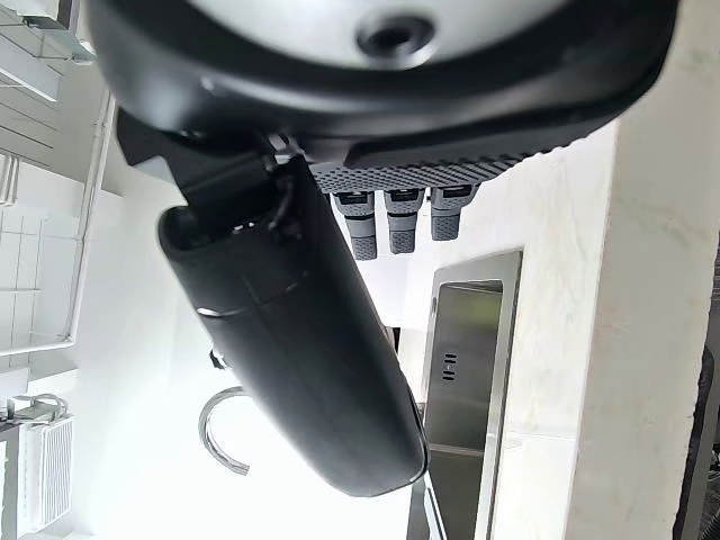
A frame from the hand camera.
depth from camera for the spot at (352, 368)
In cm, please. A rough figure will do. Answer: about 7cm
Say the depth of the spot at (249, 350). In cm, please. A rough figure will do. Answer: about 6cm
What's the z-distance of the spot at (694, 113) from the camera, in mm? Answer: about 164mm
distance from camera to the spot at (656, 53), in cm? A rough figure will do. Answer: about 5cm
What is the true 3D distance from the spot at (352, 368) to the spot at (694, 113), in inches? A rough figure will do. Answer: about 9in
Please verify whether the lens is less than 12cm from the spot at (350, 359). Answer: yes
